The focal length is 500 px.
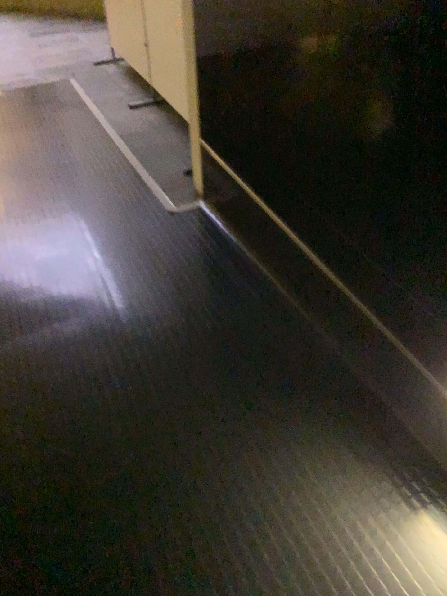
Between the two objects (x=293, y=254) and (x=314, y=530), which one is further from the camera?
(x=293, y=254)

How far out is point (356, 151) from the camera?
1.30 m

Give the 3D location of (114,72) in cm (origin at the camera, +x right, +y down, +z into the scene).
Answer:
(-102, -206, 466)

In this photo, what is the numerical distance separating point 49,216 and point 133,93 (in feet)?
7.11

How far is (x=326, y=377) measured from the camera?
1.64 m

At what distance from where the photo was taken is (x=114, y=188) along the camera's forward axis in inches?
110

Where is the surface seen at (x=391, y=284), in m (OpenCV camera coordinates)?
(0.45, -0.02, 1.34)

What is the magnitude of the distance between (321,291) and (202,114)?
1.06 m

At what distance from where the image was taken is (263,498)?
51.7 inches

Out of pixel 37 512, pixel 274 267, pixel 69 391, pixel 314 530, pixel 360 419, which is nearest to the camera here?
pixel 314 530

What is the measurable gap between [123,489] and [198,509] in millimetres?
219

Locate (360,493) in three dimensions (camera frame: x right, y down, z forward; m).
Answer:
(0.36, 0.53, 1.31)

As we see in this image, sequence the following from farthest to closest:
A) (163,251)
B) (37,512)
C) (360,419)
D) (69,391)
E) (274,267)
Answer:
(163,251) > (274,267) > (69,391) > (360,419) > (37,512)

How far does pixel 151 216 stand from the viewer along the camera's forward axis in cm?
253

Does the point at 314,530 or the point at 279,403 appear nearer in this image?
the point at 314,530

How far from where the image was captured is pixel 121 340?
1823 mm

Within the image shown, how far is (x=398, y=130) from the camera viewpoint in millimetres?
1133

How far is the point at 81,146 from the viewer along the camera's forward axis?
3.36 metres

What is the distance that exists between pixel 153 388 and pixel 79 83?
369 centimetres

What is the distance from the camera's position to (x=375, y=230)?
134 centimetres

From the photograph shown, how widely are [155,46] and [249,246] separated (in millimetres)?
2135

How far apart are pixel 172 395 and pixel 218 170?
1.12m
